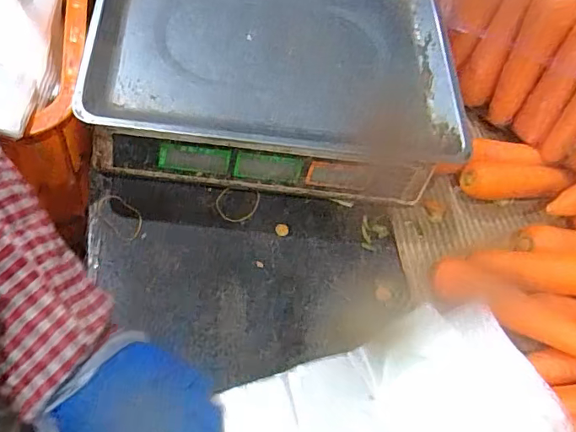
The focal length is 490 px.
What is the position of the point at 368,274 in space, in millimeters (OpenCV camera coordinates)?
(72, 54, 482)

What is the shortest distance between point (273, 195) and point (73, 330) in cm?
25.4

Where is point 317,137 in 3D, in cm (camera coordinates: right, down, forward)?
(2.4, -6.8, 42.3)

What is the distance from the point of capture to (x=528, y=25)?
477 millimetres

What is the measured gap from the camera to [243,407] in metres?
0.397

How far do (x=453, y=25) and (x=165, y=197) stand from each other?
1.156ft

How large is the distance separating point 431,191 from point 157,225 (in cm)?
28.0

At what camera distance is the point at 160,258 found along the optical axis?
17.44 inches

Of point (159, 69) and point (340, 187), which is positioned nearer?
point (159, 69)

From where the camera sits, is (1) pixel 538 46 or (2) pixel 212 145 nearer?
(2) pixel 212 145

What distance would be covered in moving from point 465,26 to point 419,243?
9.11 inches

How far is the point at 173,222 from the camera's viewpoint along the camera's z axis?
1.512 feet

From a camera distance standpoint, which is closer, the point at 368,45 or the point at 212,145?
the point at 212,145

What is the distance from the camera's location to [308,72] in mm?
451

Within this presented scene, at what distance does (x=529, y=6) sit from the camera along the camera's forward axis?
46.7 centimetres

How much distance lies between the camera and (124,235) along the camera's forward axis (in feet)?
1.452

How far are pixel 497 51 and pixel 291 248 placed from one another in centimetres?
28.8

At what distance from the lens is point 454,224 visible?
520mm

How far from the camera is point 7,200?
0.285 metres

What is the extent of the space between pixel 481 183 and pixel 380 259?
0.123m

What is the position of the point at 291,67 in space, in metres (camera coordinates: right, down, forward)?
(0.002, -0.139, 0.449)
